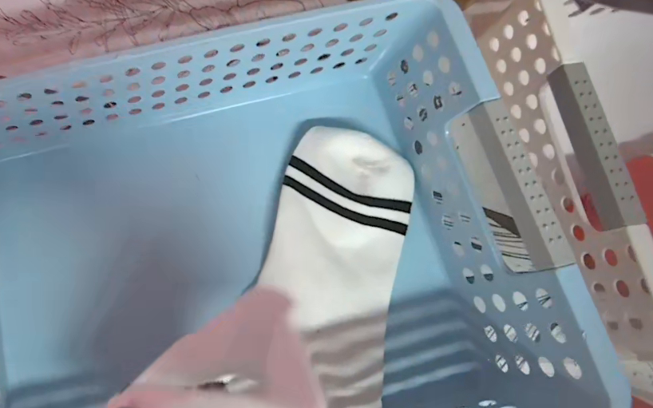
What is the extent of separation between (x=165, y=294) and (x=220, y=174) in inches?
3.08

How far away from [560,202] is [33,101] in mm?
302

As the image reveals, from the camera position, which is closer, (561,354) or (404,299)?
(561,354)

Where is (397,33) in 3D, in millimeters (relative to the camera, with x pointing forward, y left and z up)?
(338, -39, 95)

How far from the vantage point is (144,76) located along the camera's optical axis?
0.908 ft

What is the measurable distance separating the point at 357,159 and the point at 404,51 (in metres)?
0.067

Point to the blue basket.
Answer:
(152, 59)

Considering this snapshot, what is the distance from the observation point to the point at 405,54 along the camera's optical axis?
34.9 centimetres

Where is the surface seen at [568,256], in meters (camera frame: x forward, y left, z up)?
(0.302, -0.103, -0.020)

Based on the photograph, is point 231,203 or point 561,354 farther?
point 231,203

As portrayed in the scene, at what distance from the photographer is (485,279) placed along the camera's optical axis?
34.2 cm

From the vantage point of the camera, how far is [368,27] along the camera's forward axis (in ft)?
1.055

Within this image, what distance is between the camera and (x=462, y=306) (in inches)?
14.38

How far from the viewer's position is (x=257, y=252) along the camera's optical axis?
1.110 ft

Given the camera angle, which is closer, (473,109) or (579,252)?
(473,109)

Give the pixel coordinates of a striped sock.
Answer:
(342, 217)

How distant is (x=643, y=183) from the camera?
401mm

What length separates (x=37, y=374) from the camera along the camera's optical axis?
283 millimetres

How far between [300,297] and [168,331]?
8.0cm

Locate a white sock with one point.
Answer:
[234, 399]
